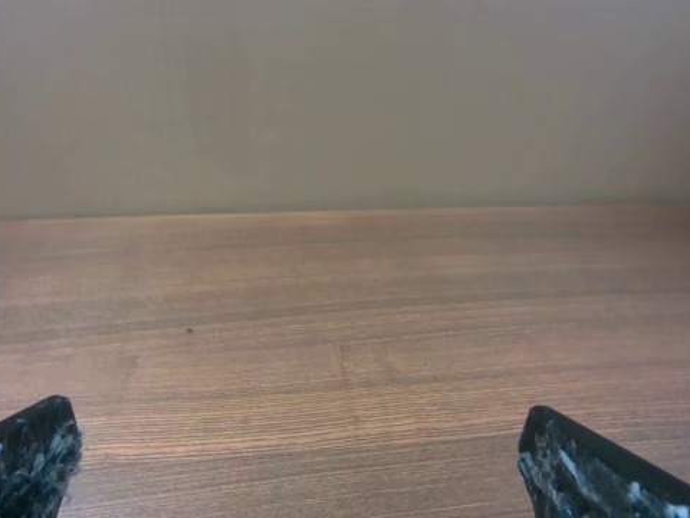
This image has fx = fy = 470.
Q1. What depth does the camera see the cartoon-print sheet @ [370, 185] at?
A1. I can't see the cartoon-print sheet here.

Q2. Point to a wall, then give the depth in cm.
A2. [305, 101], 57.5 centimetres

